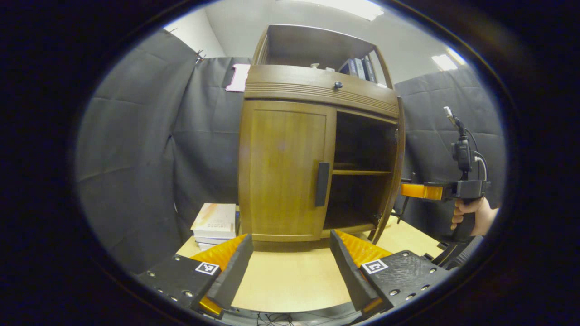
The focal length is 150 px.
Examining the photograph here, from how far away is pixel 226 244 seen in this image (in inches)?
4.04

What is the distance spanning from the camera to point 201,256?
7.2 cm

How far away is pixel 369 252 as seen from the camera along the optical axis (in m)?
0.08

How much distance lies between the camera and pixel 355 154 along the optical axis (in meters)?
0.63

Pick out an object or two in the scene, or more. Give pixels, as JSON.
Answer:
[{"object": "brown wooden shoe cabinet", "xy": [317, 90]}, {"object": "light table", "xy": [290, 281]}]

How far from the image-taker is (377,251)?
75mm

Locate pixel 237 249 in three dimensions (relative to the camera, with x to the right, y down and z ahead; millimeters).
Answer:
(-42, 81, 95)

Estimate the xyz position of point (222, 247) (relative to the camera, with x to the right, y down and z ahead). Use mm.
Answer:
(-56, 82, 95)

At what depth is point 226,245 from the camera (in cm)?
10.0

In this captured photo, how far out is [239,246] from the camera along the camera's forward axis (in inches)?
3.97

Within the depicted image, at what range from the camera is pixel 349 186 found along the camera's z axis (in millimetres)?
674
